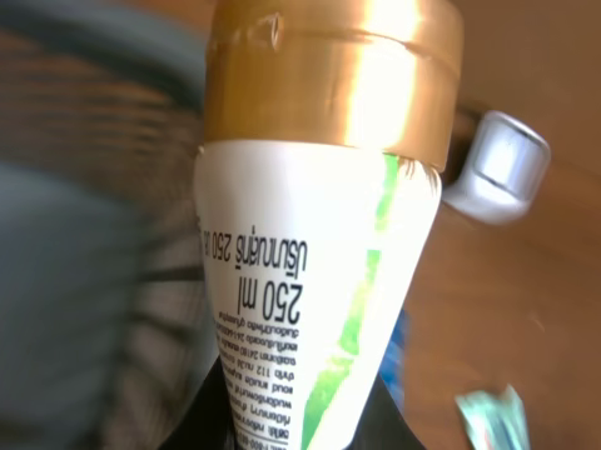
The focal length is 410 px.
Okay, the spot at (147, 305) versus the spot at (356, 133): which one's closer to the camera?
the spot at (356, 133)
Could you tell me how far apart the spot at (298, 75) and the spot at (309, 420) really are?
5.3 cm
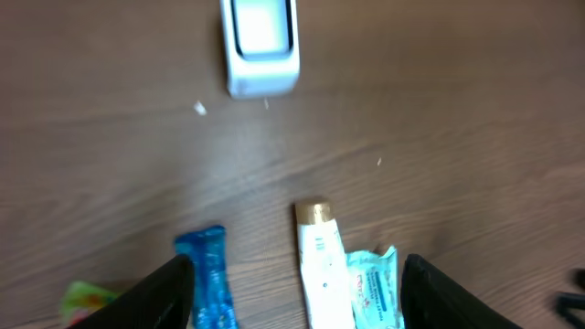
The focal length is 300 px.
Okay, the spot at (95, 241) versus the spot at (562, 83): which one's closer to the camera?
the spot at (95, 241)
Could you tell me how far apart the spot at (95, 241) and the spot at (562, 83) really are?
88.3 cm
